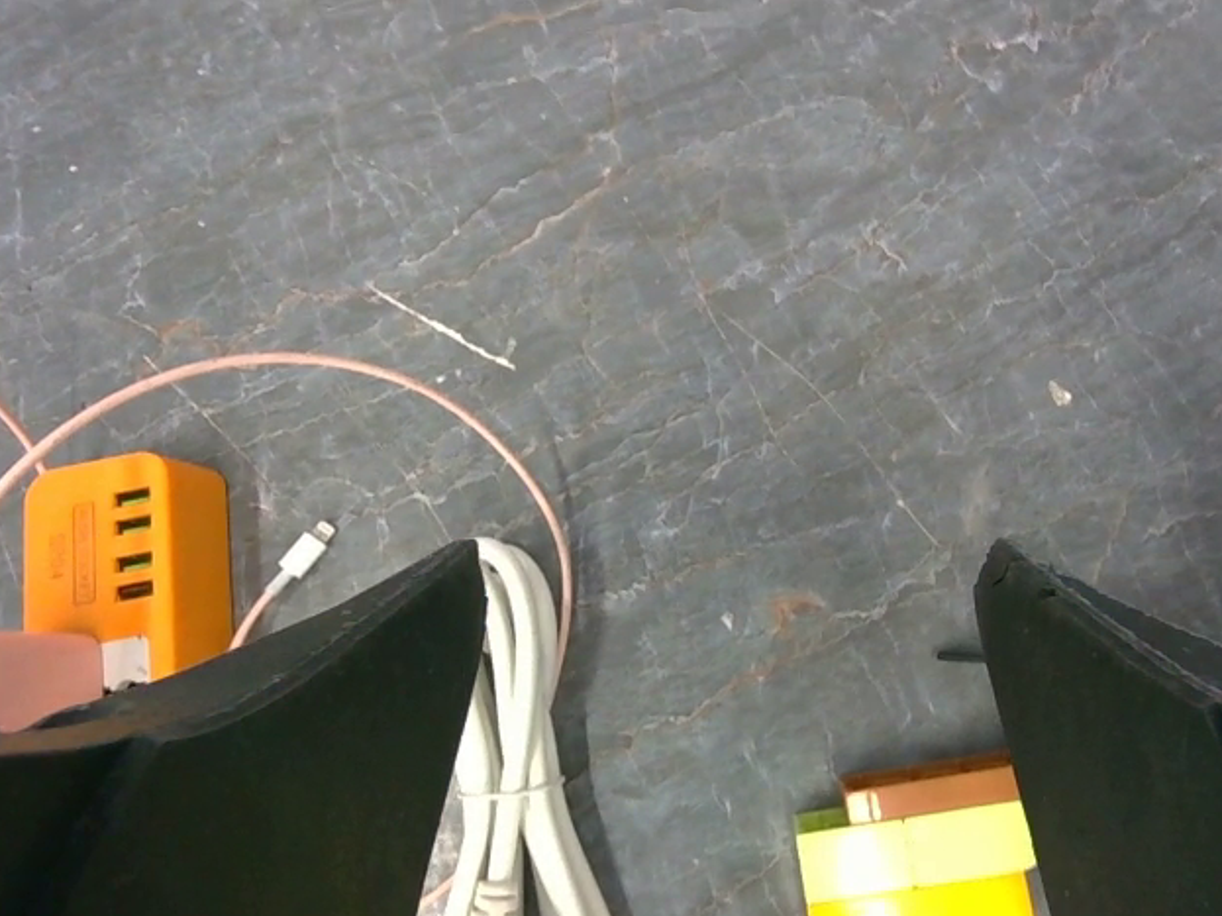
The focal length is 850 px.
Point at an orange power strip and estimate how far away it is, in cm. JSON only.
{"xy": [128, 512], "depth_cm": 27.7}
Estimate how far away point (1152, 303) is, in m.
0.31
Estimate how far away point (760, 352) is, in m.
0.32
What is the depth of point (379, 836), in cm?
10.5
